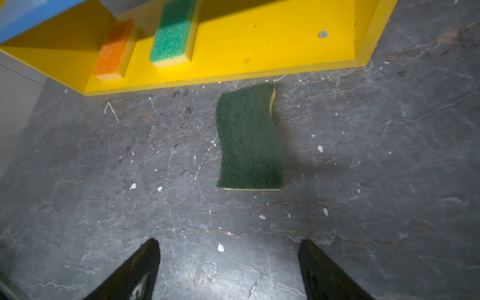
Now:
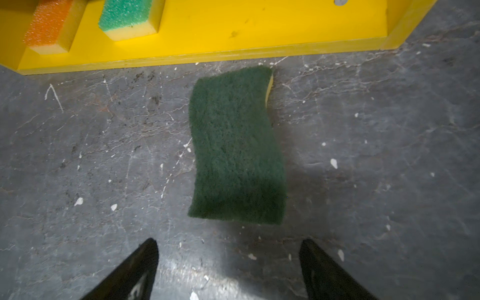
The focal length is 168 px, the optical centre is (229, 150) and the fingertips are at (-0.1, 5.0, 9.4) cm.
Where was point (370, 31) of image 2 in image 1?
[343, 55]
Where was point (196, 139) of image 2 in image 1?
[221, 135]
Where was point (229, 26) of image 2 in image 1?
[243, 55]
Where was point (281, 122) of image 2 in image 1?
[282, 122]
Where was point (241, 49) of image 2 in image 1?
[252, 71]
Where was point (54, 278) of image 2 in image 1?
[116, 241]
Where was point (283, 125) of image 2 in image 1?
[284, 124]
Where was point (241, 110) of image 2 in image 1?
[252, 113]
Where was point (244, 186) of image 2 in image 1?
[255, 164]
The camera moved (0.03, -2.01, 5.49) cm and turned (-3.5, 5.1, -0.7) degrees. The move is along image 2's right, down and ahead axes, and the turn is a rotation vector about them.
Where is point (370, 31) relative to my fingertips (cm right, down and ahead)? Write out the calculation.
In image 1: (343, 55)
Lens distortion: small
Corrected for the turn = (343, 55) rotated by (3.5, -5.1, 0.7) degrees = (327, 48)
Disparity in x = 327 - 370 = -43 px
Pixels from centre = 327 - 229 = 98 px
Depth = (focal length · move right - pixels from centre · move ahead) / disparity = (168 · 0.03 - 98 · 5.49) / (-43) = (5.04 - 538.02) / (-43) = -532.98 / (-43) = 12.4 cm
Right of the camera ≈ 10.4 cm
Down from the camera ≈ -8.2 cm
Offset = (right, down, depth) - fingertips = (10.4, -8.2, 12.4) - (-0.1, 5.0, 9.4) = (10.5, -13.2, 3.0) cm
If I closed now, would that point be between the fingertips? no
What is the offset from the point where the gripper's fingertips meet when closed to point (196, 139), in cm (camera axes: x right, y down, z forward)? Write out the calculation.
In image 1: (221, 135)
Lens distortion: small
Corrected for the turn = (221, 135) rotated by (3.5, -5.1, 0.7) degrees = (206, 124)
Disparity in y = 124 - 139 = -15 px
Pixels from centre = 124 - 150 = -26 px
Depth = (focal length · move down - pixels from centre · move ahead) / disparity = (168 · (-2.01) - (-26) · 5.49) / (-15) = (-337.68 - (-142.74)) / (-15) = -194.94 / (-15) = 13.0 cm
Right of the camera = (x - centre x) · depth / focal length = (196 - 229) · 13.0 / 168 = -2.6 cm
Down from the camera = (y - centre y) · depth / focal length = (139 - 150) · 13.0 / 168 = -0.9 cm
Offset = (right, down, depth) - fingertips = (-2.6, -0.9, 13.0) - (-0.1, 5.0, 9.4) = (-2.5, -5.9, 3.6) cm
If I closed now, would that point be between the fingertips? no
